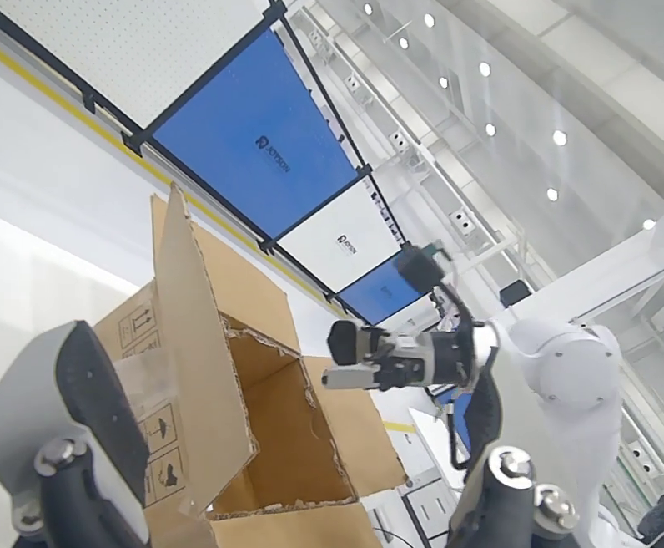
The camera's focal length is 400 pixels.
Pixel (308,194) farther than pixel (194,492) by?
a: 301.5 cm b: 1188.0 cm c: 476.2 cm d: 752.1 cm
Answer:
a
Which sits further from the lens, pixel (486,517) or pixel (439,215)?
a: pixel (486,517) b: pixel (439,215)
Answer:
b
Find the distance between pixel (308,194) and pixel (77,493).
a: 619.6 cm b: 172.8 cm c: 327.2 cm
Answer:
c
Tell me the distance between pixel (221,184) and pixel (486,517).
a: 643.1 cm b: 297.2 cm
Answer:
b
